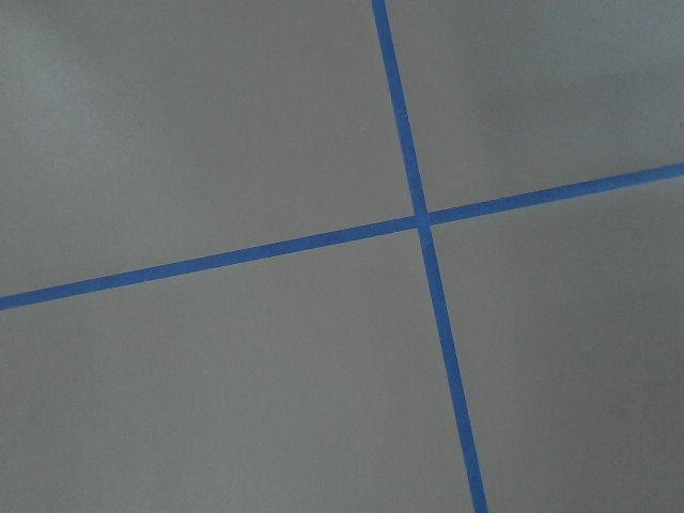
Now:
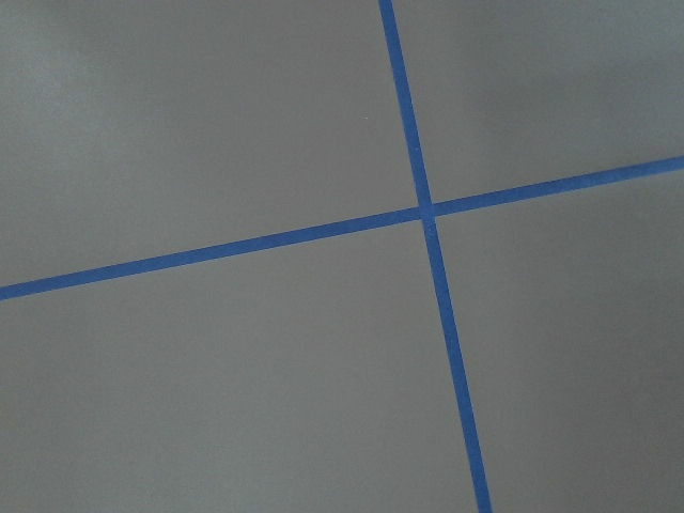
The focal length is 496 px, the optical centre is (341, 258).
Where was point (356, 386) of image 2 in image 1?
[353, 394]
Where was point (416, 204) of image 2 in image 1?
[412, 213]
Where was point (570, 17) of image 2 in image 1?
[563, 28]
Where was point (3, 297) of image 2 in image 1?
[4, 307]
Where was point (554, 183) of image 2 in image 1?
[548, 191]
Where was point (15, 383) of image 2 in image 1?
[15, 392]
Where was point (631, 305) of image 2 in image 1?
[625, 312]
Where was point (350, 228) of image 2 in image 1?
[346, 237]
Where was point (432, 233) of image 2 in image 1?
[428, 242]
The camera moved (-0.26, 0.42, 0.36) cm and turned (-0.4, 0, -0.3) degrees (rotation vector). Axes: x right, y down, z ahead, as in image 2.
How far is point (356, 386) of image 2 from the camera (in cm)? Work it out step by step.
In image 1: (353, 394)
Lens distortion: small
Without the rotation = (353, 394) rotated by (0.4, 0, 0.3) degrees = (352, 390)
Shift in x = 352 - 356 = -4 px, too small to triangulate
Depth by eye ~ 38.3 cm
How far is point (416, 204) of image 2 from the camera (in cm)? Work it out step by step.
In image 1: (412, 213)
Lens distortion: small
Without the rotation = (412, 213) rotated by (0.4, 0, 0.3) degrees = (412, 210)
Shift in y = 210 - 204 = 6 px, too small to triangulate
Depth by eye ~ 38.3 cm
